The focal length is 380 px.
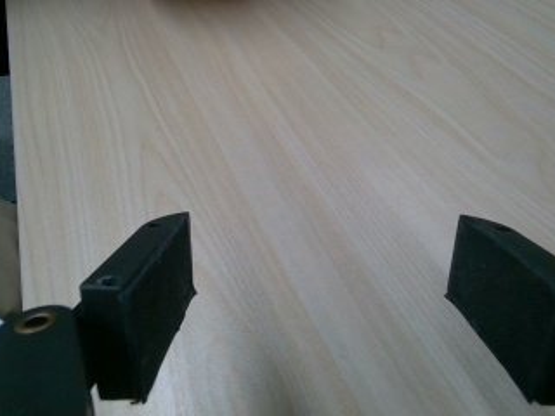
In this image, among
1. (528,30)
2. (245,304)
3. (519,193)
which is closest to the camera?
(245,304)

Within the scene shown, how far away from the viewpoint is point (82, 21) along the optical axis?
300 mm

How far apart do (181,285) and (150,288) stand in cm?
1.9

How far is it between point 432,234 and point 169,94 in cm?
17.5

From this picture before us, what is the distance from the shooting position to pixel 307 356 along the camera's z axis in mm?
138

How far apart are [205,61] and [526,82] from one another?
0.202m

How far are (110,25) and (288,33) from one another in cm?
14.1

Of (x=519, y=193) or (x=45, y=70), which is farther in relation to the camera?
(x=45, y=70)

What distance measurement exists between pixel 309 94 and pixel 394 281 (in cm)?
12.7

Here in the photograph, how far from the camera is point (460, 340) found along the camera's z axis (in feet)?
0.452

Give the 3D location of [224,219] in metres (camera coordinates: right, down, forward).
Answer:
(-0.025, 0.005, 0.177)

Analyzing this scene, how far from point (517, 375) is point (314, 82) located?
0.198 metres

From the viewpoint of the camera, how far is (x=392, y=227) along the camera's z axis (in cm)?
16.8

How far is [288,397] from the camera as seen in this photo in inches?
5.13

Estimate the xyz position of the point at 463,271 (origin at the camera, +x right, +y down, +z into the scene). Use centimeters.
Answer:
(4.7, 1.6, 9.4)

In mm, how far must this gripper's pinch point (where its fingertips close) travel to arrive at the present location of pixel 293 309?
49

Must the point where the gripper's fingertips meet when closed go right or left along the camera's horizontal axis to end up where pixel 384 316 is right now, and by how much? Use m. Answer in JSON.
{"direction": "right", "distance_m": 0.031}

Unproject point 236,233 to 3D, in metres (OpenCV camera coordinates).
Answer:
(-0.019, 0.012, 0.173)

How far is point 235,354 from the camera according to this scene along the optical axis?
14.0 centimetres

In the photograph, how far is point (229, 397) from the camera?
13.2 centimetres

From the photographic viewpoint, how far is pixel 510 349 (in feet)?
0.254

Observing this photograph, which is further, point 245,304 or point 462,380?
point 245,304

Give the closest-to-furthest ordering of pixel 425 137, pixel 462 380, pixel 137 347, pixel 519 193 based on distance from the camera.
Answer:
pixel 137 347, pixel 462 380, pixel 519 193, pixel 425 137

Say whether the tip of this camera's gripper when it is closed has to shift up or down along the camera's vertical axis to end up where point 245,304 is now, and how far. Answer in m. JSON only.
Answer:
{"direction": "down", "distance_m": 0.030}

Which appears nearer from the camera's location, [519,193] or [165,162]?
[519,193]

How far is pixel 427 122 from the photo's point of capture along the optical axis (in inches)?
8.17

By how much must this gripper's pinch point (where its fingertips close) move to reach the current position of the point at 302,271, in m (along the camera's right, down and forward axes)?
(0.000, 0.018, 0.047)
